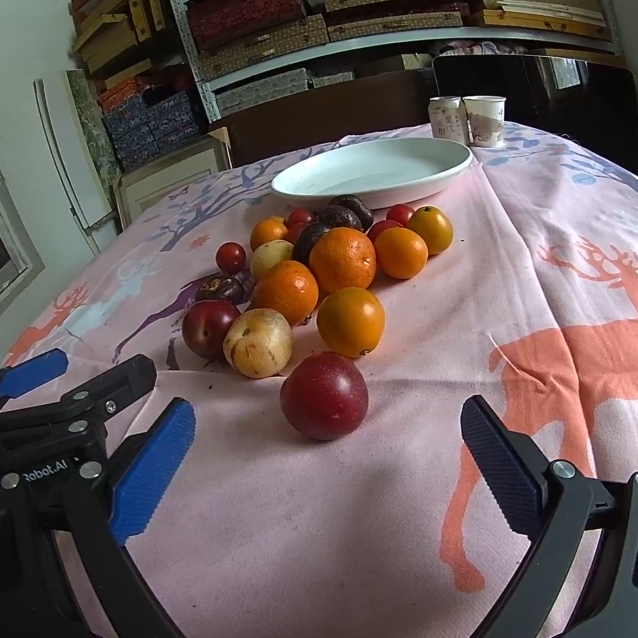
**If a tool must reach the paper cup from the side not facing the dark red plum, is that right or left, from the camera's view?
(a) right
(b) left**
a

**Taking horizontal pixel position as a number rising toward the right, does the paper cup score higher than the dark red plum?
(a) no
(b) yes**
b

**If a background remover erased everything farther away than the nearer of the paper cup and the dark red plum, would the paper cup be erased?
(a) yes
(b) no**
a

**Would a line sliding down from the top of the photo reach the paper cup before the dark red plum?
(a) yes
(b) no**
a

